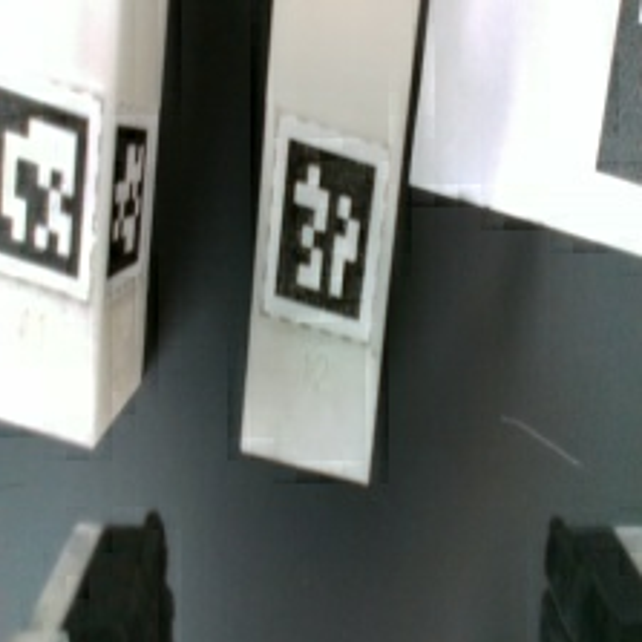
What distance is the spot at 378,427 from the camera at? 0.139 meters
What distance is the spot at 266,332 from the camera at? 0.105 meters
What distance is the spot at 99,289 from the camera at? 0.104 meters
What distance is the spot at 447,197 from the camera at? 0.132 meters
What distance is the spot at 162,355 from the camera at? 0.136 meters
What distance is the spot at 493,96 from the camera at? 0.129 meters
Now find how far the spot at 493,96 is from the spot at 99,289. 0.107 meters
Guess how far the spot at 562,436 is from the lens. 0.140 meters
